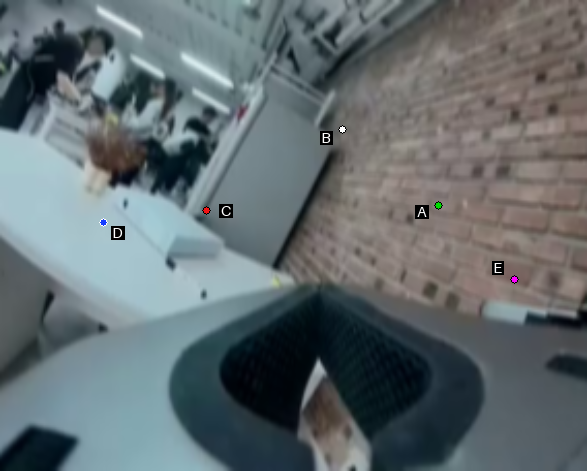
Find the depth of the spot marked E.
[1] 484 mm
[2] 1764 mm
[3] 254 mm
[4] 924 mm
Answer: 1
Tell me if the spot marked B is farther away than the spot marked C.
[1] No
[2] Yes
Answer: 2
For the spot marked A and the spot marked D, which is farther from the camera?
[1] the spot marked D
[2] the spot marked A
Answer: 2
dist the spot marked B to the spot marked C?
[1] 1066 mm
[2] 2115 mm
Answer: 1
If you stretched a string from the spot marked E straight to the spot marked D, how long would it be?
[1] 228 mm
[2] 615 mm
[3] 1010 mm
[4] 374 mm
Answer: 3
